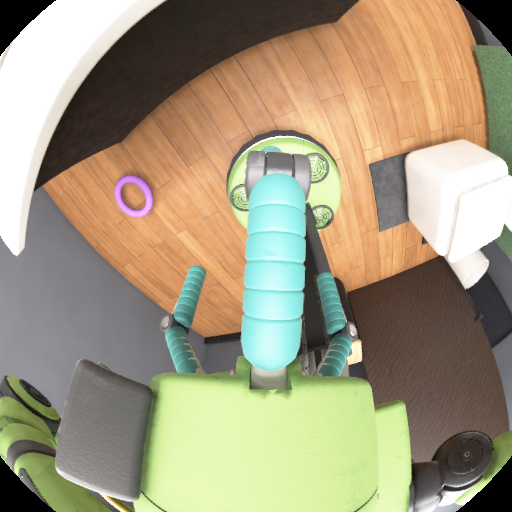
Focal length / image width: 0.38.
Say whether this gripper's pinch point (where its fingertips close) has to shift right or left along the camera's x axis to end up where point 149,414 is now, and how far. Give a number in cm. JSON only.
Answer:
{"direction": "left", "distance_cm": 3.1}

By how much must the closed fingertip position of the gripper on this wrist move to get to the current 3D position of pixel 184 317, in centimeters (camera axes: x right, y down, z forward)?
(-5.0, 4.6, -1.8)

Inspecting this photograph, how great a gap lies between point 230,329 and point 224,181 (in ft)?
5.787

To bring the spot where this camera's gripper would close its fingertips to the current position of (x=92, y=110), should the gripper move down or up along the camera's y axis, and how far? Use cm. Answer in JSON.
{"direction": "up", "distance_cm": 42.5}

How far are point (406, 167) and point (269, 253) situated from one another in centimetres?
123.4

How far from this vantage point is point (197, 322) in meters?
2.150

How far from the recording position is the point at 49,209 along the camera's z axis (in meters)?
0.990

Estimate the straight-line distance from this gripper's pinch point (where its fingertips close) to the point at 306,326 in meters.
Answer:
0.401

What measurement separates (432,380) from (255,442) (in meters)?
1.642

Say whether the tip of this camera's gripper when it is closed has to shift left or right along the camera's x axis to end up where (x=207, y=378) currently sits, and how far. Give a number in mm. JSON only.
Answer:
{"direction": "left", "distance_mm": 16}

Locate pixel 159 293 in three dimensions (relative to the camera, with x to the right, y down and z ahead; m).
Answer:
(-0.976, 0.379, 1.793)

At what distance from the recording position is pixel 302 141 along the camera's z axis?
690mm

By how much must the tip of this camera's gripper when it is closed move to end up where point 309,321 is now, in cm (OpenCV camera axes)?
(13.1, 17.5, 33.8)

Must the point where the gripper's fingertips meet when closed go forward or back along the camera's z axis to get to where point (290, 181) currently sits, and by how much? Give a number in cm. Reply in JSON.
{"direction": "back", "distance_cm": 8.9}

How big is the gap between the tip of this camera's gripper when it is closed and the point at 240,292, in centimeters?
160.7

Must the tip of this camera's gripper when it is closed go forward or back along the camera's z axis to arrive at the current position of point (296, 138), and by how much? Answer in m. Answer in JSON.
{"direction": "forward", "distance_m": 0.564}

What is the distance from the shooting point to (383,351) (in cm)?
112.8

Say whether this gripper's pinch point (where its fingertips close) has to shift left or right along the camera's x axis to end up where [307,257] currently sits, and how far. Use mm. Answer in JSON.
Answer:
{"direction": "right", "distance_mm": 163}

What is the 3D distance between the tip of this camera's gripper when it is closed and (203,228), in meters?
1.184

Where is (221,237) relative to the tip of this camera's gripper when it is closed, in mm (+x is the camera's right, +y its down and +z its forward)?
(-237, -116, 1164)
